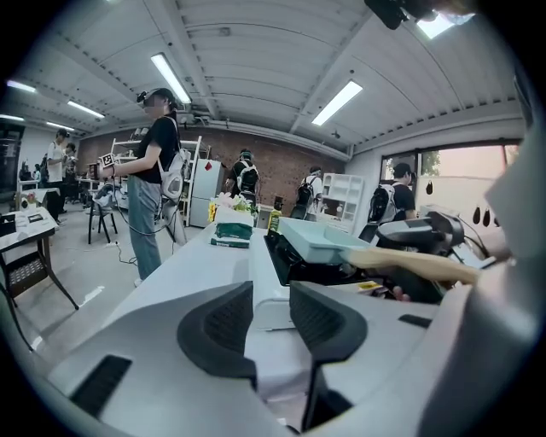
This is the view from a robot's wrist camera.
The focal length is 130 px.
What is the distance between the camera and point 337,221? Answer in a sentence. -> From the viewpoint of this photo, point 337,221 is 124 in away.
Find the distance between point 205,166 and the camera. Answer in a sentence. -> Seen from the camera, point 205,166 lies at a depth of 98 in.
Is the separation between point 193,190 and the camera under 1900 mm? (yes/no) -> No.
